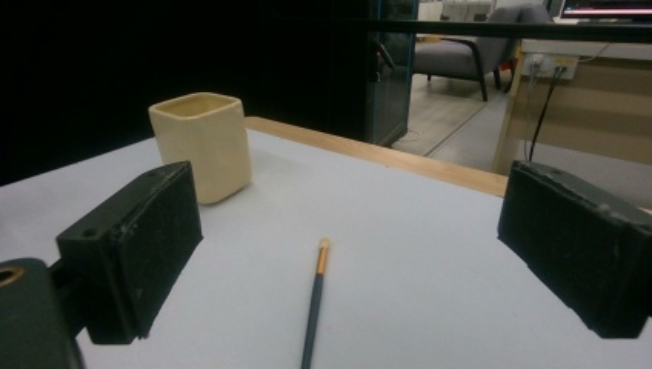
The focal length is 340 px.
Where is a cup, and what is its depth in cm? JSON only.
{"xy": [197, 119], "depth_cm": 34.0}
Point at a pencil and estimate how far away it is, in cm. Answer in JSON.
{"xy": [325, 243], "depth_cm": 32.2}
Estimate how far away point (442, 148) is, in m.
2.243
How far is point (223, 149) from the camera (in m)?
0.376
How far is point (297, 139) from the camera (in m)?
0.623
